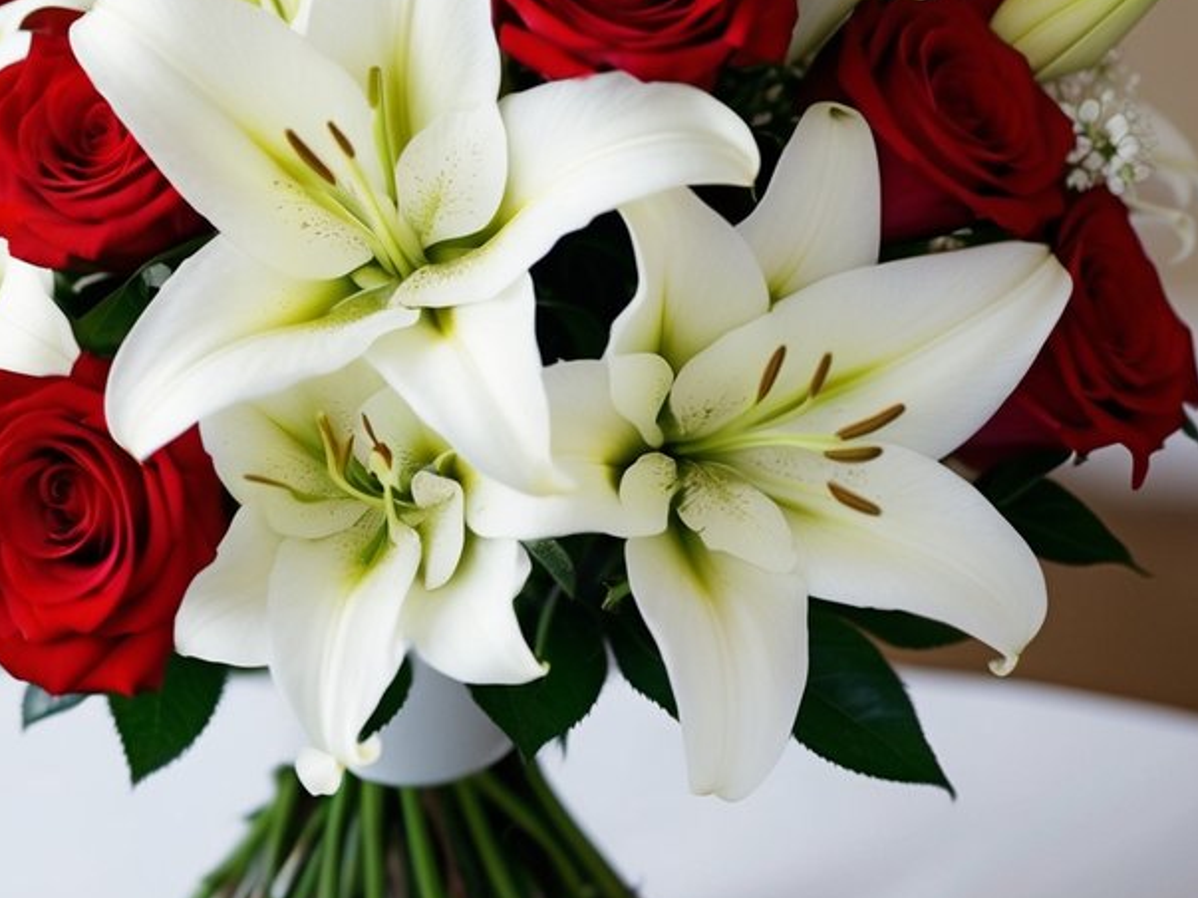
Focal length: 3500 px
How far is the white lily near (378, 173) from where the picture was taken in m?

0.881 m

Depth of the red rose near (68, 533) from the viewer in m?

0.892 m

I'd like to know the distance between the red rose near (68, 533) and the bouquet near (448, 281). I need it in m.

0.122 m

